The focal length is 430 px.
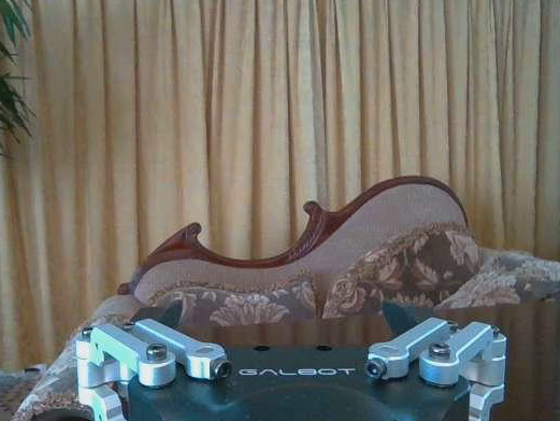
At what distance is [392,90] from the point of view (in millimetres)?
2676

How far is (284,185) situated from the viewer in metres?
2.512

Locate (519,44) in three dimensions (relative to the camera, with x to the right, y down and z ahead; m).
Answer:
(1.575, -1.090, 2.836)

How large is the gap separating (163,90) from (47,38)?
2.178 feet

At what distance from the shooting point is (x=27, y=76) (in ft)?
7.121

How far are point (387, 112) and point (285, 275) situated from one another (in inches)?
52.83

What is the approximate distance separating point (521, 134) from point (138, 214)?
8.245 feet

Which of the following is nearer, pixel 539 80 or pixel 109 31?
pixel 109 31

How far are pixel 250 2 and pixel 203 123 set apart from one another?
761 millimetres

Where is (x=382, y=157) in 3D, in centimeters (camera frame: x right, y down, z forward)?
(63.9, -33.1, 269.2)

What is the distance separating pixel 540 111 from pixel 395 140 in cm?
102.8

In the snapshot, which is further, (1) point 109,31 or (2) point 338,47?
(2) point 338,47

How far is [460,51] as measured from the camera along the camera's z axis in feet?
8.991

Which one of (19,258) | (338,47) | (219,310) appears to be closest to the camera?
(219,310)

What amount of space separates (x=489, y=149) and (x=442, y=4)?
962mm

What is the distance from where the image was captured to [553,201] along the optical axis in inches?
115.36

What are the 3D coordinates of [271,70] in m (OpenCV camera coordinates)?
(-0.052, -0.819, 2.480)

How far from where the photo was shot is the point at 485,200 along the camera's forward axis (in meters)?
2.814

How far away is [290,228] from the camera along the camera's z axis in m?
2.529

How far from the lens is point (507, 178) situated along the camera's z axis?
2.850 m

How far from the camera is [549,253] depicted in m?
2.923

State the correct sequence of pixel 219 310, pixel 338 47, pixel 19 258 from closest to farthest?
pixel 219 310, pixel 19 258, pixel 338 47

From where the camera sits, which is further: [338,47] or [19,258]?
[338,47]
